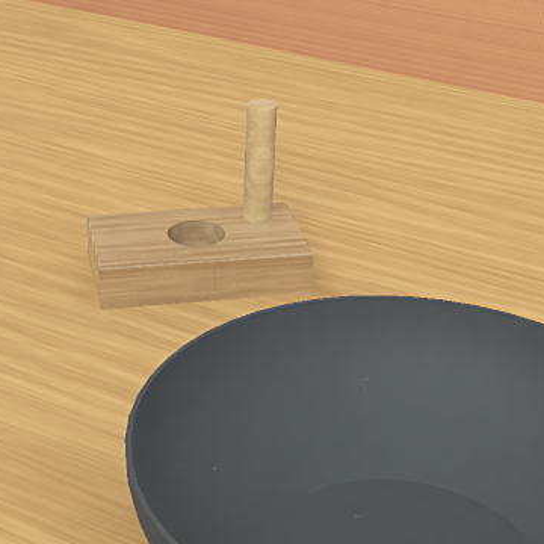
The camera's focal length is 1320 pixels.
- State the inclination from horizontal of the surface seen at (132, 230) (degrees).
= 0
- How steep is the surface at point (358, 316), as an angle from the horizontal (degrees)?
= 82
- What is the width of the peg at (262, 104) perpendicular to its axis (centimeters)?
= 1.1
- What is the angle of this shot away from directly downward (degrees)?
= 61
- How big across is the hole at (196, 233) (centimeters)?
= 2.2
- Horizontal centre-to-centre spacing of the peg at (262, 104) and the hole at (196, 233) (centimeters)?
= 2.7
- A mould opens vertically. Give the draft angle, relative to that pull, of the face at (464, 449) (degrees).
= 56
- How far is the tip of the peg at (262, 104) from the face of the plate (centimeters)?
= 4.6
